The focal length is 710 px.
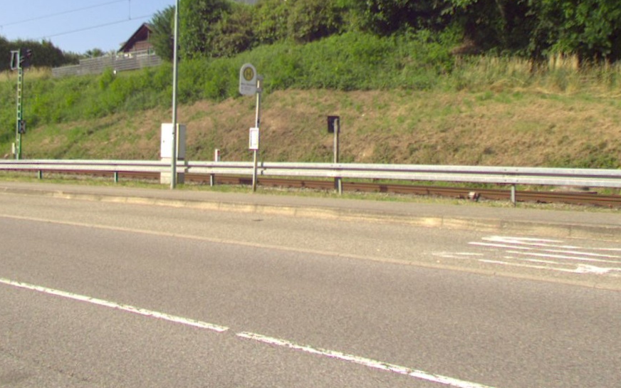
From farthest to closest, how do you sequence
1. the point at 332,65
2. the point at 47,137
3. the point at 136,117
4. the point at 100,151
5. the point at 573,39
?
the point at 47,137 → the point at 136,117 → the point at 100,151 → the point at 332,65 → the point at 573,39

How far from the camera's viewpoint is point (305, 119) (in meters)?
30.2

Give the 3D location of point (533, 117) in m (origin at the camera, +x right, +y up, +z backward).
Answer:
(7.28, 2.52, -24.27)

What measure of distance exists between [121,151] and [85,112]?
860 centimetres

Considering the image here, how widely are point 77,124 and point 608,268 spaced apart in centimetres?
4088

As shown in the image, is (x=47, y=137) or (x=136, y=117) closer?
(x=136, y=117)

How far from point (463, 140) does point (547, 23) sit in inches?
290

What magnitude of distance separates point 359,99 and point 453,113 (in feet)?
17.0

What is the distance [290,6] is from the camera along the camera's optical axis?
40222 millimetres

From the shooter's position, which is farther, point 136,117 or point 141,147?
point 136,117

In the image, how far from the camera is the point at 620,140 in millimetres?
21803

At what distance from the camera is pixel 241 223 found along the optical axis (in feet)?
42.5

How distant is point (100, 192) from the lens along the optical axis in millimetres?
18927

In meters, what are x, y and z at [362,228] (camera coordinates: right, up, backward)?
(0.85, -0.55, -12.20)

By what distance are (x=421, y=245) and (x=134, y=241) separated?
4.21 meters

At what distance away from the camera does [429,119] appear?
26377 millimetres

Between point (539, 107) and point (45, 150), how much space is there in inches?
1169

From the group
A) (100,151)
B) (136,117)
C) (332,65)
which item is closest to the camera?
(332,65)

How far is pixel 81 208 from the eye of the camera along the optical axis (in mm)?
15810

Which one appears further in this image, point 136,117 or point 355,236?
point 136,117

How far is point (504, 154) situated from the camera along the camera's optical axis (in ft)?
76.4

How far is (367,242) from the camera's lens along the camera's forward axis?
1059cm

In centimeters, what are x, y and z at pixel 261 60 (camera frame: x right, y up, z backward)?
(-264, 700, -3776)
